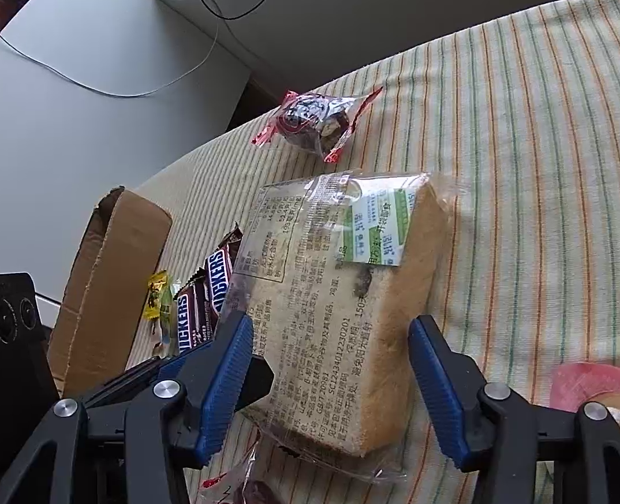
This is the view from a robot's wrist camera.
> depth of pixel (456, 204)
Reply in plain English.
Roughly 14.2 cm.
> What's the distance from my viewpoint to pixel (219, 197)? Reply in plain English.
Around 29.5 cm.
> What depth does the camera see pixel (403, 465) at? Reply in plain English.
The camera is 11.4 cm from pixel (403, 465).
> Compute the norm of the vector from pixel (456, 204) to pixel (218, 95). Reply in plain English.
Around 68.5 cm.
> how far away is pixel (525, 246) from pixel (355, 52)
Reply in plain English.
It's about 63.0 cm.
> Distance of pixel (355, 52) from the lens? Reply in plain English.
Close to 61.1 cm.
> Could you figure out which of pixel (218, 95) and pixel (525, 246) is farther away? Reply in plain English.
I think pixel (218, 95).
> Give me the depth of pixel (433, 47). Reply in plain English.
That's 18.4 cm.
